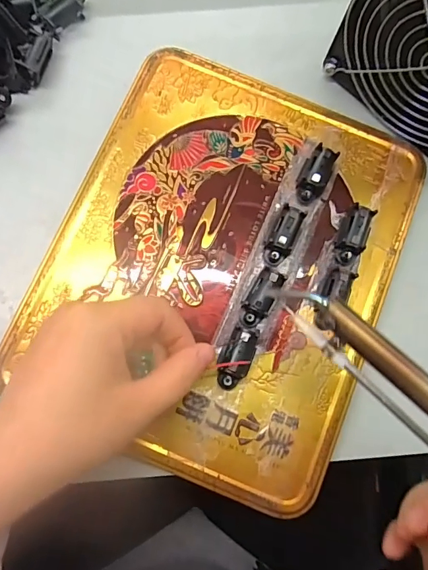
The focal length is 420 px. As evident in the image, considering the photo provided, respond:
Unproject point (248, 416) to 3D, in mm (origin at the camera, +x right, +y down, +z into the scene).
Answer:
(19, 73, 234)

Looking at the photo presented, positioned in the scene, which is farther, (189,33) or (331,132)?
(189,33)

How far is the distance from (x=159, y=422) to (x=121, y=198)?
132 millimetres

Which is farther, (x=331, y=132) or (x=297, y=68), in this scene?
(x=297, y=68)

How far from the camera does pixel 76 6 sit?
27.7cm

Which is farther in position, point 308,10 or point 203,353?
point 308,10

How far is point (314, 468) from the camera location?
0.762ft

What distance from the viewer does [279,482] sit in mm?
229

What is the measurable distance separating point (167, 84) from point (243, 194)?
0.285ft

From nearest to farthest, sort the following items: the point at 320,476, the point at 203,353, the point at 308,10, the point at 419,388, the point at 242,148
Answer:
the point at 419,388
the point at 203,353
the point at 320,476
the point at 242,148
the point at 308,10

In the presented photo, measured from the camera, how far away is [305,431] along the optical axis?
0.235m

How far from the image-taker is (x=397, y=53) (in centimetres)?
23.8

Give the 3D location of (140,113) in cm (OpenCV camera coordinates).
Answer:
(-4.6, -10.7, 26.3)

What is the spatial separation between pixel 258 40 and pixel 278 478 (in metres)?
0.289

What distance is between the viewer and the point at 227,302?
0.245 m

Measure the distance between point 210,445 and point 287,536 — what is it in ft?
0.739

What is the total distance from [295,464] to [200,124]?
0.208m

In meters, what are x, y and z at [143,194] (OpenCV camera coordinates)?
(-0.042, -0.055, 0.254)

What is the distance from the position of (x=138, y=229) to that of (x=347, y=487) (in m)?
0.306

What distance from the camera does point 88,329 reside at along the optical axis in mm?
176

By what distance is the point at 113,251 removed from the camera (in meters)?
0.247

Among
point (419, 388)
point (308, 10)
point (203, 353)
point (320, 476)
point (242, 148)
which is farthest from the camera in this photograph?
point (308, 10)

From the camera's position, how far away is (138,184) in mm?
255
